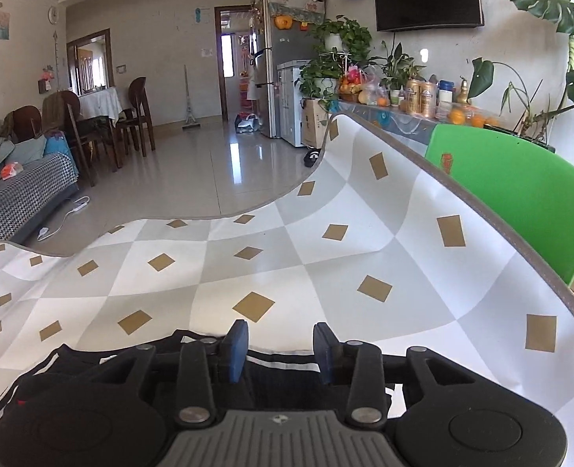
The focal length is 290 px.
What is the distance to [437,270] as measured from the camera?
395 millimetres

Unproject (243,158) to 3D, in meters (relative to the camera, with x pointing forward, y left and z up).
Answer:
(2.330, 0.352, 0.612)

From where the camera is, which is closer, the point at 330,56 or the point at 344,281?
the point at 344,281

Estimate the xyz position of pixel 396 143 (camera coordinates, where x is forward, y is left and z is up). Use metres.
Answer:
(0.463, -0.186, 0.156)

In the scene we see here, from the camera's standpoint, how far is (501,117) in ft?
2.910

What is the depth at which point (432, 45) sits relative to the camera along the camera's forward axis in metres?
1.246

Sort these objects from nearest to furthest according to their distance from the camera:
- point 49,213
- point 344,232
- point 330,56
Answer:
point 344,232 → point 49,213 → point 330,56

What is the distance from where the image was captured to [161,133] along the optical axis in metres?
3.897

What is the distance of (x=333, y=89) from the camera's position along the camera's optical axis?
188.3 cm

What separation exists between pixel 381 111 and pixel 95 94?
227.6 cm

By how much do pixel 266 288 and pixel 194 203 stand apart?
4.059 feet

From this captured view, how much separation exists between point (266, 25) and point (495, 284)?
9.371 ft

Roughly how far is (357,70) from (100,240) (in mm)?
1879

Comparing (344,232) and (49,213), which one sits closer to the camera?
(344,232)

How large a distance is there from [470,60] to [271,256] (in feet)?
4.545

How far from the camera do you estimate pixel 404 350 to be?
30.6cm

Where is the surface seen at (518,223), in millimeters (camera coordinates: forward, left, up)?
(287, -294, 20)

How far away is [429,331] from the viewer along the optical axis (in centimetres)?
32.8

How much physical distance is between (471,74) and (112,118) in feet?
8.605

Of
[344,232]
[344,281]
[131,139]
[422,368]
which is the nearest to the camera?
[422,368]

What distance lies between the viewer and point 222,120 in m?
4.439

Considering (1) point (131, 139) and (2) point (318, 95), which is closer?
(2) point (318, 95)

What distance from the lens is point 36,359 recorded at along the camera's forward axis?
0.912 ft
